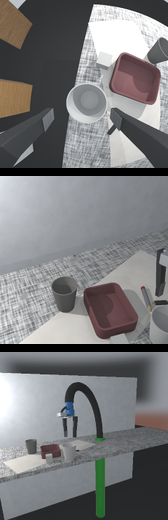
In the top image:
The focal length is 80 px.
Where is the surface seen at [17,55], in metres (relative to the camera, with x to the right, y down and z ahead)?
(-1.494, -0.654, 1.352)

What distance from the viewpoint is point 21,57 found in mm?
1316

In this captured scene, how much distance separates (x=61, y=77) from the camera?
1128 millimetres

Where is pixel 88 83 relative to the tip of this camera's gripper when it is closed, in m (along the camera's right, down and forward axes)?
(0.013, -0.048, 0.052)

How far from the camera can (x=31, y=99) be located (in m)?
1.177

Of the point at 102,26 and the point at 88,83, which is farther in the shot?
the point at 102,26

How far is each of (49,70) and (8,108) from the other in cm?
83.5

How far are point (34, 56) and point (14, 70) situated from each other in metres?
0.676

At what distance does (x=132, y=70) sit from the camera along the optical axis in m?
0.240

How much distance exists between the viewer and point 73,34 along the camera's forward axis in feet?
3.845

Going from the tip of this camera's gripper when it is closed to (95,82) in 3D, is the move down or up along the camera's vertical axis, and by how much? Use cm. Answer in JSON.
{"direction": "up", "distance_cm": 5.3}

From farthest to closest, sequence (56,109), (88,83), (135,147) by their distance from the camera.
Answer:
(56,109)
(135,147)
(88,83)

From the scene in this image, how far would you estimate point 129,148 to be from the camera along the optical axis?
0.214 metres

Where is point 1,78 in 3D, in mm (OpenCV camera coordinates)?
(-2217, -158, 1414)

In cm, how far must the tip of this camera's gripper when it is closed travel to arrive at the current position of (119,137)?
21.5

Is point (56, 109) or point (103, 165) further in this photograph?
point (56, 109)

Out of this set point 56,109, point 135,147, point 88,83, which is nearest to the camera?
point 88,83

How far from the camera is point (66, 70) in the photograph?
1.124 m

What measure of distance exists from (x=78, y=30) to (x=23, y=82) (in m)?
1.340

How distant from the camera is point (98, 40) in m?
0.270

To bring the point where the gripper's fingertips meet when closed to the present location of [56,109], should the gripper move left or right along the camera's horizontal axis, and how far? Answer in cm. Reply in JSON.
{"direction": "left", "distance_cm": 39.1}

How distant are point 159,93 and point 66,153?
438 mm

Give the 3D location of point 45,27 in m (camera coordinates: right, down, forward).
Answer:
(-0.812, -1.182, 1.299)

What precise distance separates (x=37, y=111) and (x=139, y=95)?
1.383 m

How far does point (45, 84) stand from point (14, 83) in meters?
0.493

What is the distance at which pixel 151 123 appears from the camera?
0.212 meters
